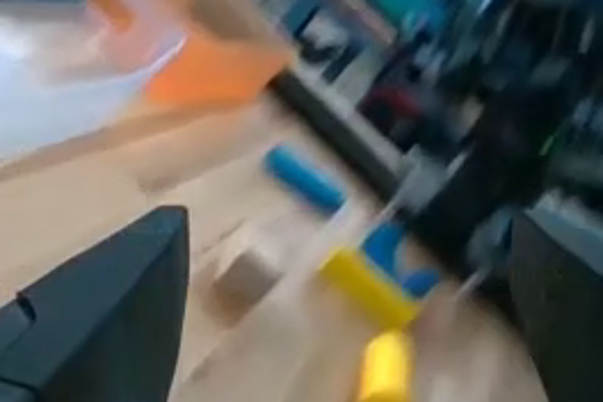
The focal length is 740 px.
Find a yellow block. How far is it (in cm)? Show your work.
Position in the image: (350, 272)
Edge pixels: (332, 257), (408, 322)
Apparent span = sqrt((408 - 332)^2 + (322 - 257)^2) = 100 px
Real span: about 7.3 cm
Depth = focal length * real span / apparent span = 740 * 7.3 / 100 = 54.0 cm
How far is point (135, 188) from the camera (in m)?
0.455
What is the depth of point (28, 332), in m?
0.067
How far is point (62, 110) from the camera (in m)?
0.390
